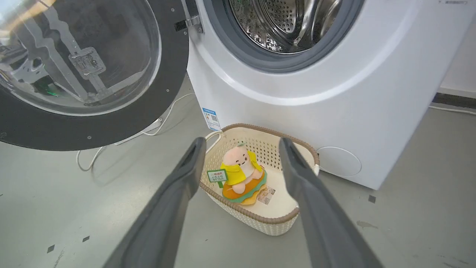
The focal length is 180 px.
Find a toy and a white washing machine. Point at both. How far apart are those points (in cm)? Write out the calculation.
Toy: at (245, 182), depth ~ 49.0 cm
White washing machine: at (321, 70), depth ~ 36.9 cm
Offset in the image plane ~ 30.3 cm
Depth offset = 49.0 - 36.9 = 12.1 cm
Distance = sqrt(offset in the image plane**2 + depth offset**2) = sqrt(30.3**2 + 12.1**2) = 32.6 cm
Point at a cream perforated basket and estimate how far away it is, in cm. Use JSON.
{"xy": [270, 219], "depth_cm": 34.2}
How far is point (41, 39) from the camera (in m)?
0.319
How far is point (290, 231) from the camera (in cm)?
45.9
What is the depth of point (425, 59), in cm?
25.1
